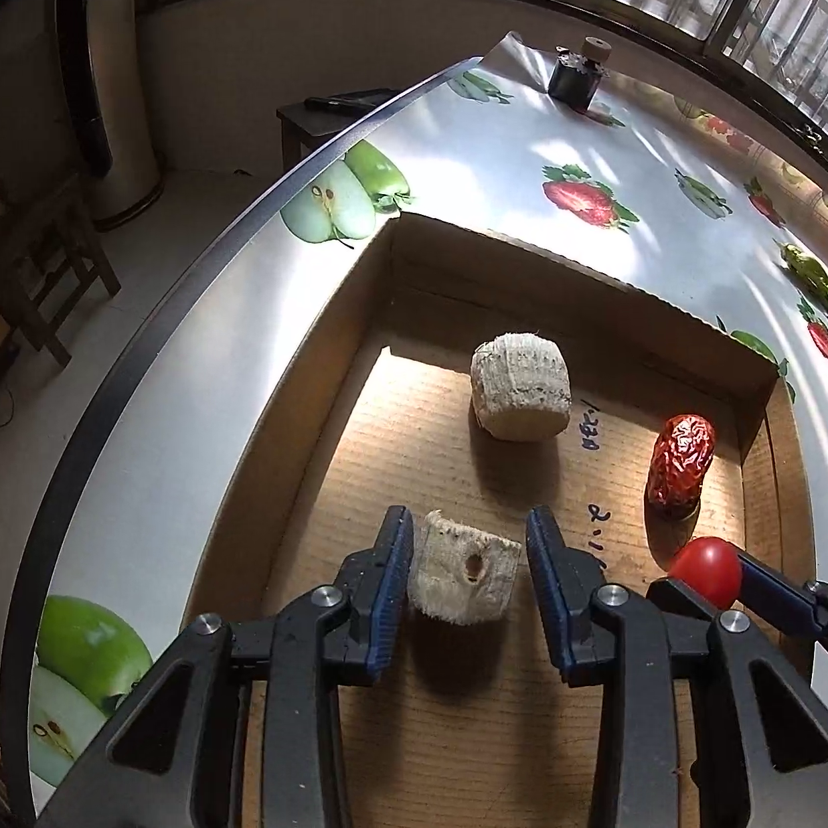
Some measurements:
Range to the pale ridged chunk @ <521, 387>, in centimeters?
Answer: It's 13.1 cm away.
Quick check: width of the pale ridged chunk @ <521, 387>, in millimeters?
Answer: 34 mm
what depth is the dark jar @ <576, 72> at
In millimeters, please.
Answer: It's 349 mm away.
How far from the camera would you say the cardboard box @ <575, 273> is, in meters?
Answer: It's 0.158 m away.
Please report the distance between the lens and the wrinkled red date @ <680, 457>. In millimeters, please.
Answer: Looks like 142 mm.
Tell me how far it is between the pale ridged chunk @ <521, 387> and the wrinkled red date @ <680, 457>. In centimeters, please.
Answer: roughly 6.9 cm
